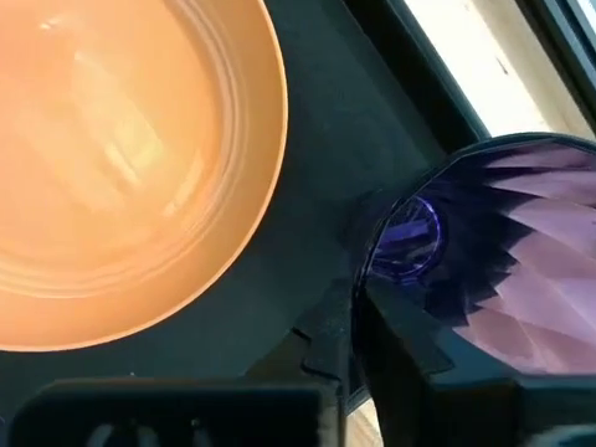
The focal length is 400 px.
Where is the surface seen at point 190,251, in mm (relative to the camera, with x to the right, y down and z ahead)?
(-61, 16, 233)

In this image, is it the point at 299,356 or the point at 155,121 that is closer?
the point at 299,356

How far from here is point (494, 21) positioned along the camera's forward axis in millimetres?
251

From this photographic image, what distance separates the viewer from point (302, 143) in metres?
0.247

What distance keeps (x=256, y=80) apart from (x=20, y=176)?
142mm

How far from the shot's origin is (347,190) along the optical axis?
0.830 ft

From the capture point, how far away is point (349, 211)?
255 millimetres

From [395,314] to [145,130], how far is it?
0.201 m

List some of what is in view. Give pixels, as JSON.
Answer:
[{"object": "cup", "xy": [549, 268]}]

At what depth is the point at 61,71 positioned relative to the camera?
0.746 feet

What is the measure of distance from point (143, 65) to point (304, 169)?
10.8cm

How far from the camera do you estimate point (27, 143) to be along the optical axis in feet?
0.753

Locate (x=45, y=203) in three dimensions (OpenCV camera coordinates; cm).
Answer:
(-14.1, -1.1, 23.3)

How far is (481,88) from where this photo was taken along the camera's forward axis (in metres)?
0.255

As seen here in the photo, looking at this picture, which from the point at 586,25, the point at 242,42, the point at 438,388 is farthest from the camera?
the point at 586,25

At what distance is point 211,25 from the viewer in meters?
0.222

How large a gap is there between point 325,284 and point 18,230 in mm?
180

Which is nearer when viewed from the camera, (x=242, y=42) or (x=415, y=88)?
(x=242, y=42)
